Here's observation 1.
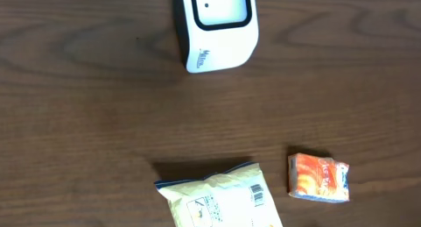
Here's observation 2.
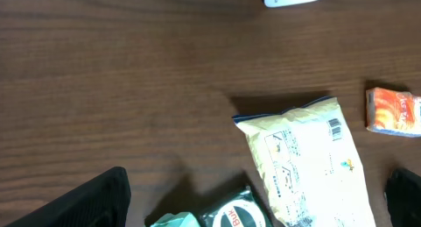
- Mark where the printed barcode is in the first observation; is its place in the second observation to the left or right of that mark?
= right
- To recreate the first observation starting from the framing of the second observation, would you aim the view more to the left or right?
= right
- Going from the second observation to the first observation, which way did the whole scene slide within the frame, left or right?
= left
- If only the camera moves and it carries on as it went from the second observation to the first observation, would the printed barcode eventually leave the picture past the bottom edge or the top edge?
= the bottom edge
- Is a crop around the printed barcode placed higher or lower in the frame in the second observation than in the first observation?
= higher
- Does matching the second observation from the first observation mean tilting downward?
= yes
